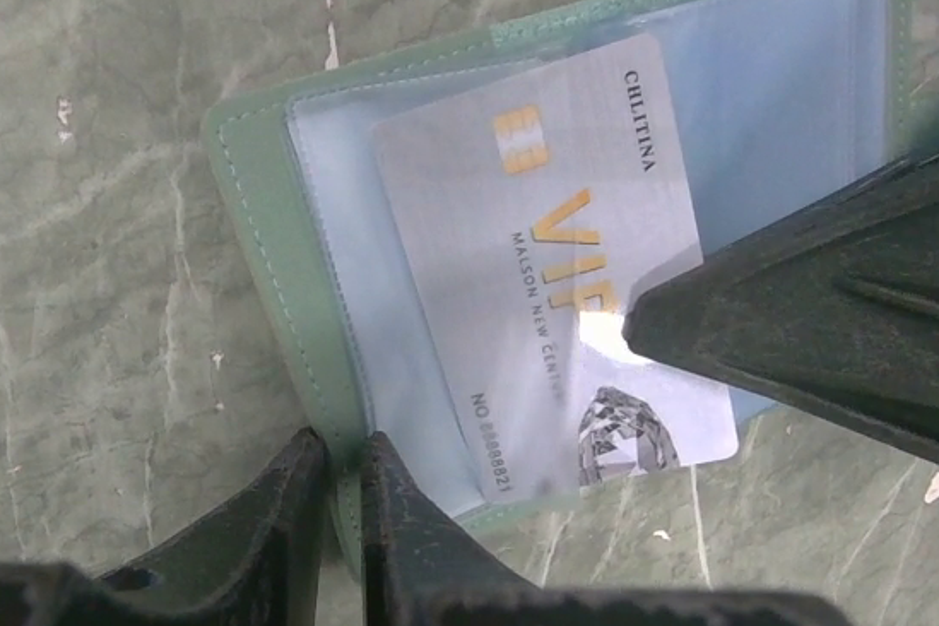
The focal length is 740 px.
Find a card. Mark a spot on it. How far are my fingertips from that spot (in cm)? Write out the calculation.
Where the fingertips would meet: pixel (342, 445), depth ~ 14.9 cm
Card: pixel (532, 173), depth ~ 14.7 cm
Forward = object depth - fingertip depth = 14.7 - 14.9 = -0.2 cm
Right of the fingertips ~ 3.8 cm
Down from the fingertips ~ -5.4 cm
Total distance = sqrt(forward**2 + right**2 + down**2) = sqrt((-0.2)**2 + 3.8**2 + (-5.4)**2) = 6.6 cm
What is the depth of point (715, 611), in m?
0.034
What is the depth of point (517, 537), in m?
0.176
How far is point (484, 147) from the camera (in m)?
0.145
